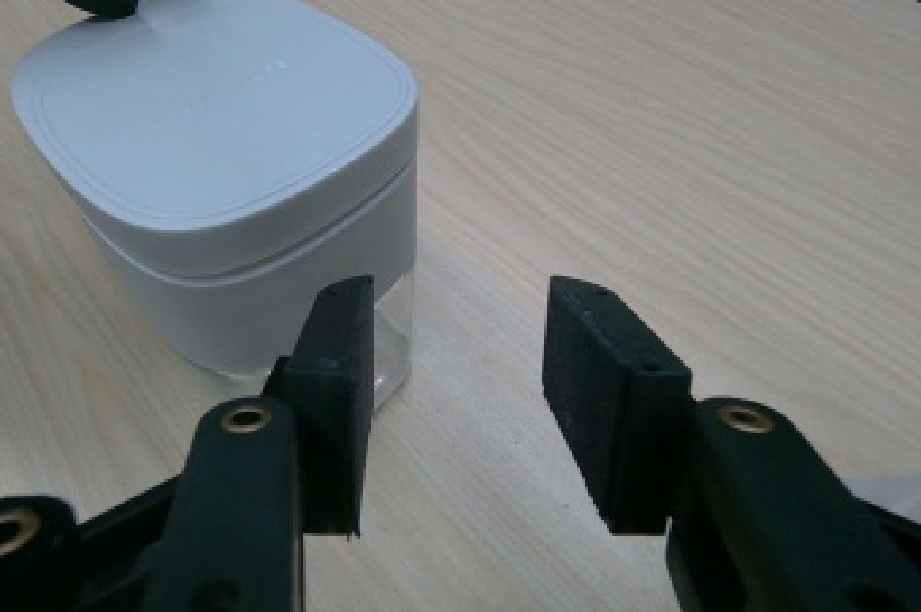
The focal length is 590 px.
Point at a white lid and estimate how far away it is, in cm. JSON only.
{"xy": [218, 109], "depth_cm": 12.3}
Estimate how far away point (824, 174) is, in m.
0.285
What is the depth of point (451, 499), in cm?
18.9
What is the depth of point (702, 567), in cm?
6.5
